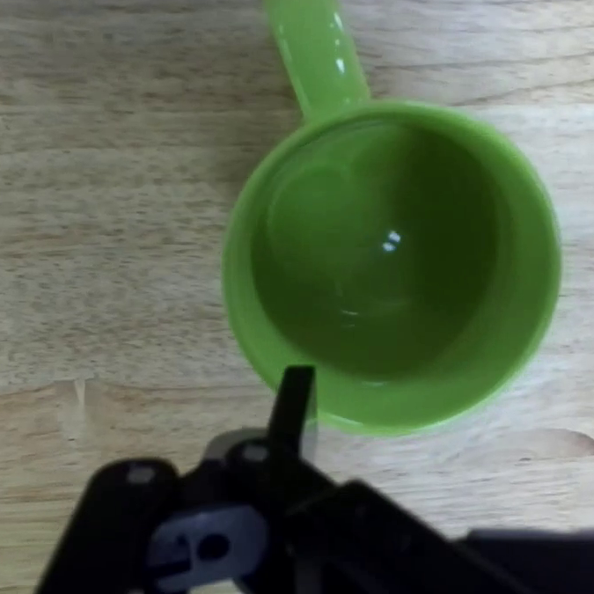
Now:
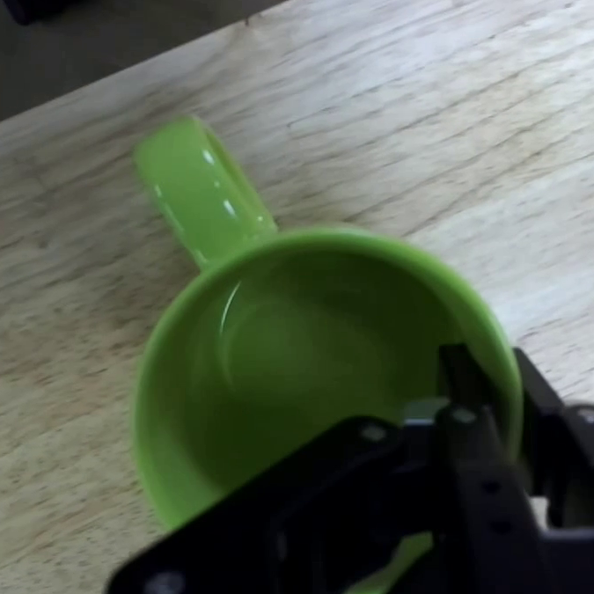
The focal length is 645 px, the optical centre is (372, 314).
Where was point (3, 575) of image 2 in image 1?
out of view
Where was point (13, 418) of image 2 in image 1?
[29, 122]
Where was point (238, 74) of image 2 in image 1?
out of view
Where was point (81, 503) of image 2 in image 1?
[64, 229]
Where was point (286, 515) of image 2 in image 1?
on the gripper
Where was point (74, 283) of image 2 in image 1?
[134, 17]
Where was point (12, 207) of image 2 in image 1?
out of view
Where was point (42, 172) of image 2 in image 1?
out of view
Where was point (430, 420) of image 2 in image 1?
on the gripper
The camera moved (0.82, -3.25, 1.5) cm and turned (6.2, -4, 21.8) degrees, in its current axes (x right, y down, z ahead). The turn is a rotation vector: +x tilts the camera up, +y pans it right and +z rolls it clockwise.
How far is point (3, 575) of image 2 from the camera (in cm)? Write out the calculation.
Match in image 1: out of view, so can't triangulate
Depth ≈ 23.4 cm
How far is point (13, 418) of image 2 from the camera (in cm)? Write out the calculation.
Match in image 1: (29, 122)
Lens distortion: small
Corrected for the turn = (29, 122) rotated by (-6.2, 4, -21.8) degrees = (57, 324)
Parallax in y = 324 − 418 = -94 px
Pixels from centre = 324 − 314 = 10 px
Depth = (focal length × move down − pixels from centre × move ahead) / parallax = (645 × (-3.25) − 10 × 1.5) / (-94) = (-2096.25 − 15) / (-94) = -2111.25 / (-94) = 22.5 cm
